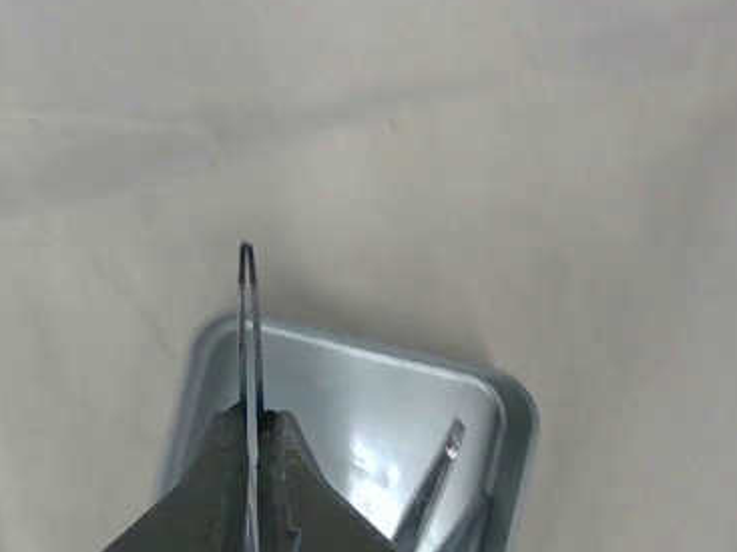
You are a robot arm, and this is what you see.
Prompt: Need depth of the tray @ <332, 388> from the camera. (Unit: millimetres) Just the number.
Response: 236

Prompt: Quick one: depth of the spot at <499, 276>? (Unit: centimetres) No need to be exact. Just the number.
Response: 24

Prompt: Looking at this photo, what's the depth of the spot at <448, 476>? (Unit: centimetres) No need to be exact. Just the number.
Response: 24

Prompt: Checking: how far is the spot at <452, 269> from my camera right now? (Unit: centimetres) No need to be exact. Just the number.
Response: 24

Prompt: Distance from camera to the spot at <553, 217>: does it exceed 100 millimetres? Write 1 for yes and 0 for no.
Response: 1

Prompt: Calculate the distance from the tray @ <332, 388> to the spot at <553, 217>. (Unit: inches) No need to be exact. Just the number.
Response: 3

